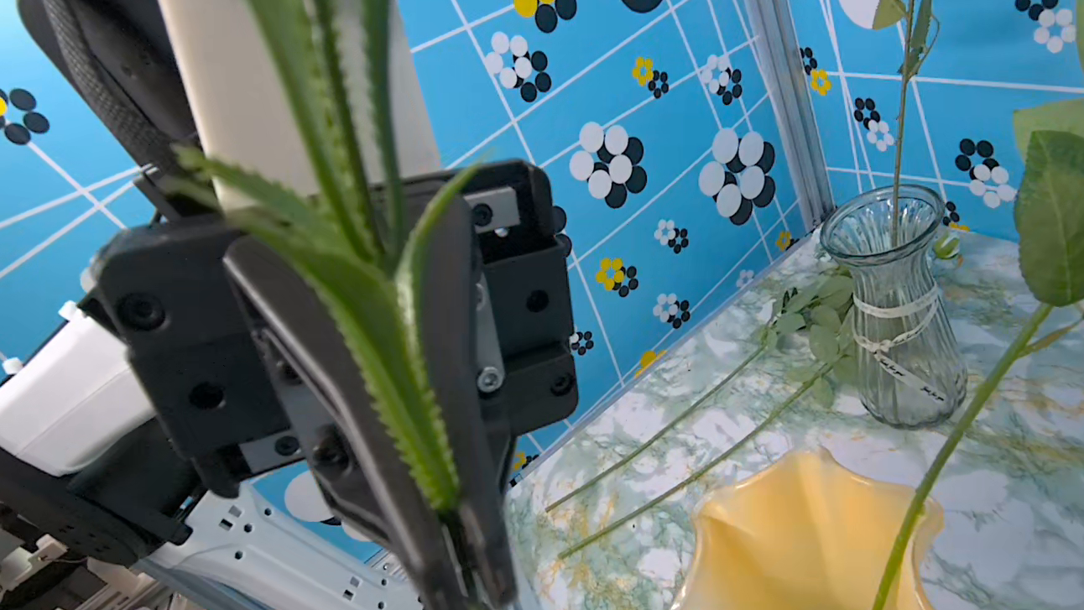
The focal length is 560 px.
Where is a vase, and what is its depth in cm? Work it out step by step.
Pixel: (908, 365)
Opposite edges: (876, 189), (911, 427)
Size in the image = sqrt((911 - 876)^2 + (427 - 189)^2) = 241 px
Actual size: about 22.1 cm
Depth = focal length * actual size / size in the image = 560 * 22.1 / 241 = 51.4 cm
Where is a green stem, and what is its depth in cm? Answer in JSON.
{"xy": [718, 386], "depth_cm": 73.6}
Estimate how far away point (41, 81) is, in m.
0.50
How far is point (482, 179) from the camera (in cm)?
15.1
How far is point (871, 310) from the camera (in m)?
0.50
